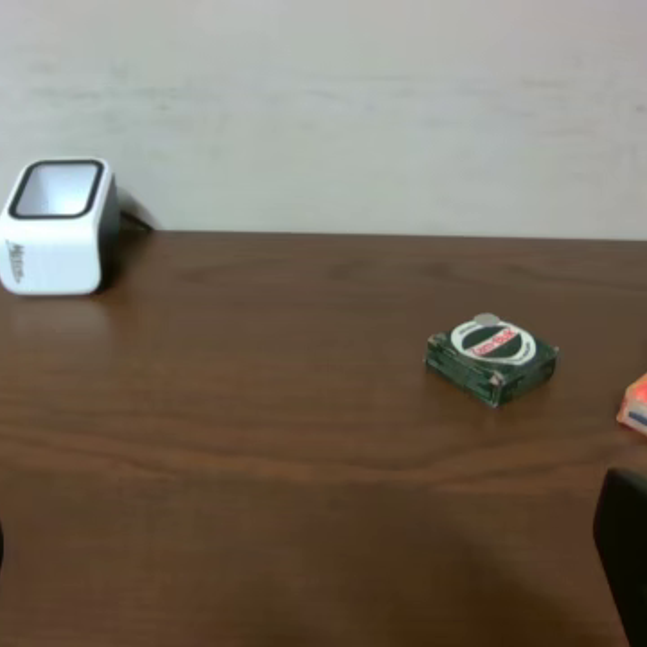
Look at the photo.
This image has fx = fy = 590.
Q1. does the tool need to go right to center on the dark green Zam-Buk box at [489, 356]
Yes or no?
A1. Yes

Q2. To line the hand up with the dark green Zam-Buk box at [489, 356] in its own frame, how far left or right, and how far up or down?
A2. Right: 0.132 m / down: 0.110 m

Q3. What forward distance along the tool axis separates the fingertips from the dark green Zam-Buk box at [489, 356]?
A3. 0.269 m

